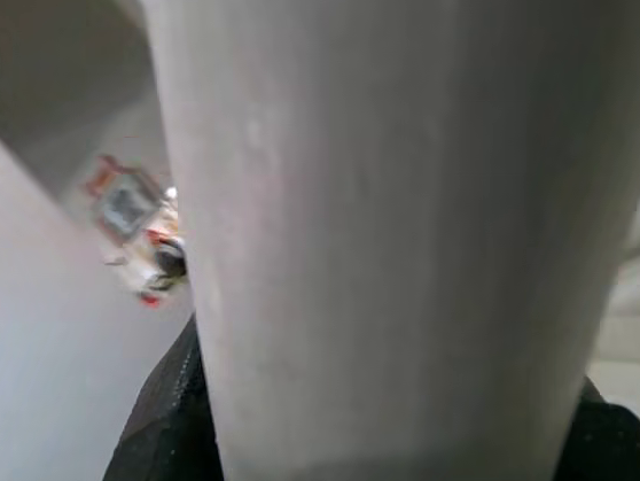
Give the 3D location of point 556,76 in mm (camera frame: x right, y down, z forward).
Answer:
(21, -15, 42)

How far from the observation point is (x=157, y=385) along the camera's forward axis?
6.7 centimetres

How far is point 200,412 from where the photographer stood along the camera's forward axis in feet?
0.211

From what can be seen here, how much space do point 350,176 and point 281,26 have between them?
0.015 metres

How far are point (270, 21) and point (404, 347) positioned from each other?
0.035 metres

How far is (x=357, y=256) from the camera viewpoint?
0.152ft

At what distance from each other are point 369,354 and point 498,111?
0.027 meters

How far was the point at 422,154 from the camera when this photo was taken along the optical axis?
0.143 feet

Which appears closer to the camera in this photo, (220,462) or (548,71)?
(548,71)

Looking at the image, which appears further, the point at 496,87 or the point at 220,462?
the point at 220,462

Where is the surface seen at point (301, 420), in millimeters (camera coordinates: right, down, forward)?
(-2, 21, 54)

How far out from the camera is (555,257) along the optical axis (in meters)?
0.049

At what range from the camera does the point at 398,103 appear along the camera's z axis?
0.043m

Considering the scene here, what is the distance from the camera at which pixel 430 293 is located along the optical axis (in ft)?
0.156

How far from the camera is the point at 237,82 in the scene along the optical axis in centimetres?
4.5

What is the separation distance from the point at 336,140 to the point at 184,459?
1.76 inches

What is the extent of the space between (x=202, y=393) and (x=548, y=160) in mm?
53

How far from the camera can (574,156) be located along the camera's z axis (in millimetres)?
45

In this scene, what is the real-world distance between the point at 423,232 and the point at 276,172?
16 millimetres

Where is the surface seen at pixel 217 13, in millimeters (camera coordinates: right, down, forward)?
(-10, -22, 44)
